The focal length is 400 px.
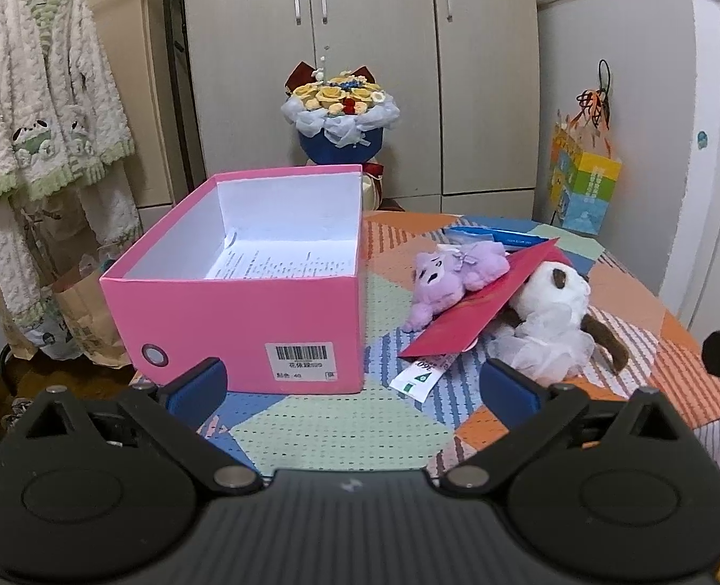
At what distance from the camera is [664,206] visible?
24.52 inches

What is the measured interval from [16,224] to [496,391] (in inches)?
42.51

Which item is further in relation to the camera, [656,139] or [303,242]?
[656,139]

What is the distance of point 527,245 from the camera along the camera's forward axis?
1.497ft

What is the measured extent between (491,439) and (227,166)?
1.03 meters

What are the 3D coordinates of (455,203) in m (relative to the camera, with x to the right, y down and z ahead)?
(0.302, -0.277, 1.207)

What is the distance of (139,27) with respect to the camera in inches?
34.39

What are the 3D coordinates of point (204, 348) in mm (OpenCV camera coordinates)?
(-118, 44, 287)

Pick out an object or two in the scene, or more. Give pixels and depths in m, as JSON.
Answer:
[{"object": "open pink box", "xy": [260, 307], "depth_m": 0.263}, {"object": "knitted cardigan", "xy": [37, 117], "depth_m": 0.651}, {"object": "purple plush", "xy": [456, 274], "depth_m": 0.370}, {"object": "flower bouquet", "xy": [339, 117], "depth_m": 0.780}, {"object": "red envelope", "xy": [478, 310], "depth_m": 0.318}]

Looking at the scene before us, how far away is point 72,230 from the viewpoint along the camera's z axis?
1.14 metres

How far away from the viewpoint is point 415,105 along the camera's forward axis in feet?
3.40

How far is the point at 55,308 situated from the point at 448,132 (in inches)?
51.84

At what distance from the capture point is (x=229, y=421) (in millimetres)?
285

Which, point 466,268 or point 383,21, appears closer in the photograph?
point 466,268

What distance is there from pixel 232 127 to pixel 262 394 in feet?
3.01

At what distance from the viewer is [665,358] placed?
303 mm

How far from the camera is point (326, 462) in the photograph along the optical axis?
253 millimetres

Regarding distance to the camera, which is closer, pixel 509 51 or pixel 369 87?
pixel 369 87
